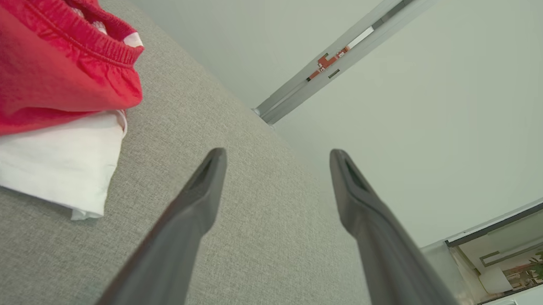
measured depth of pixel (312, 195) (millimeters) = 434
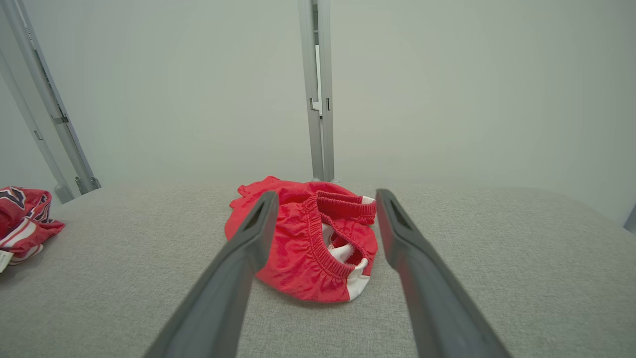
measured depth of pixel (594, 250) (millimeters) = 294
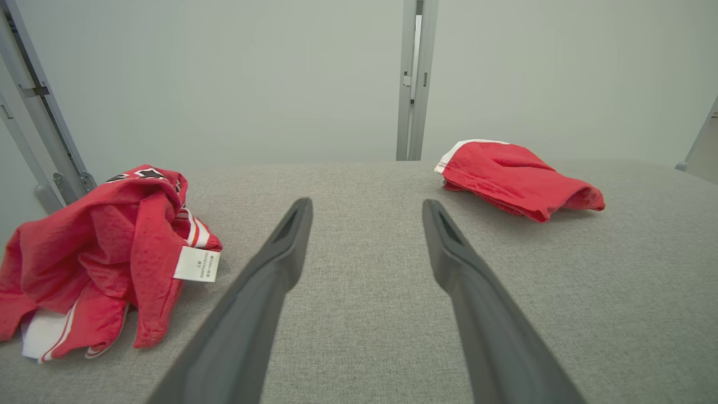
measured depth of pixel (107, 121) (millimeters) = 761
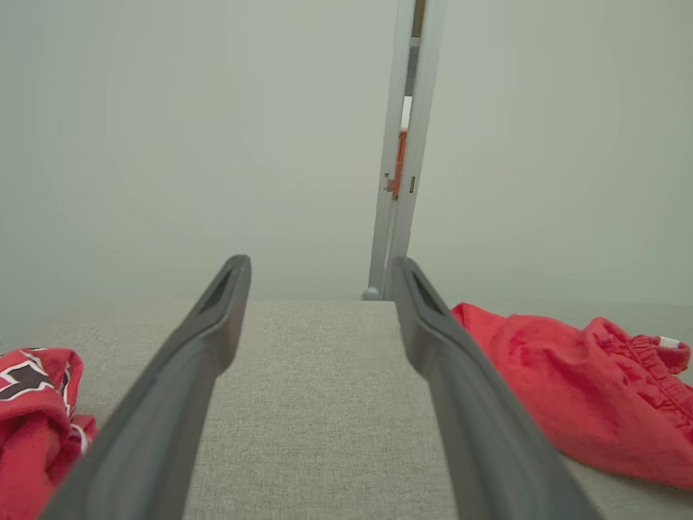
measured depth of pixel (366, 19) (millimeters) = 616
